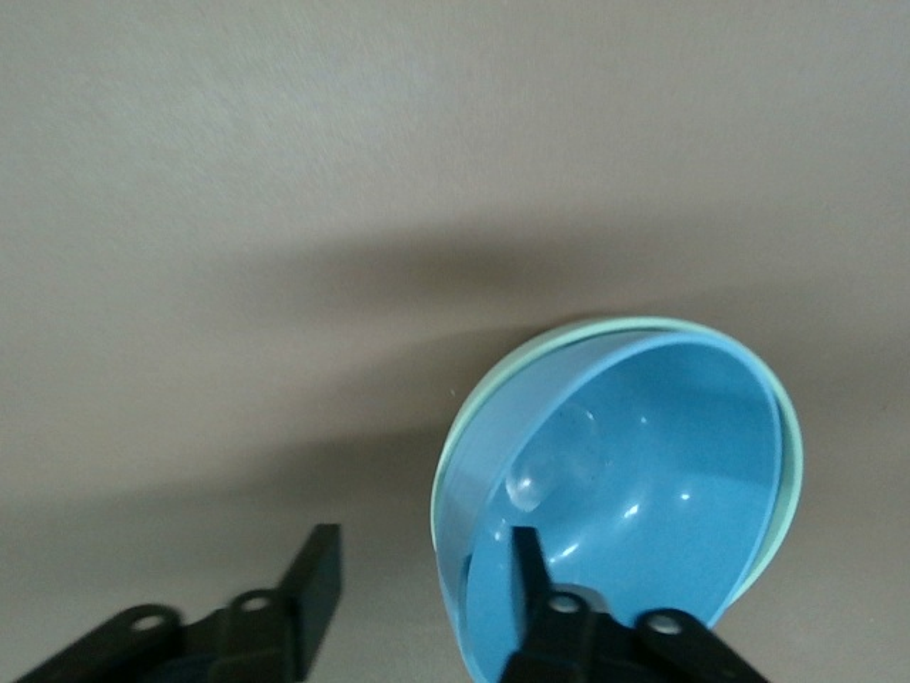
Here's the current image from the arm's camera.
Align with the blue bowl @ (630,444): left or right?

Aligning the TCP with the blue bowl requires a shift to the right.

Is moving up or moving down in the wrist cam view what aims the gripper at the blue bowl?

As shown by the wrist cam, the gripper reaches the blue bowl in aim by moving up.

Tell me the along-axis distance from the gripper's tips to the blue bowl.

Only counting the approach direction, the blue bowl is forward of the fingertip plane by 67 mm.

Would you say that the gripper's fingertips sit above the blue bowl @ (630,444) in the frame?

No.

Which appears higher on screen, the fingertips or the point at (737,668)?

In the 2D image, the fingertips appear higher than the point at (737,668).

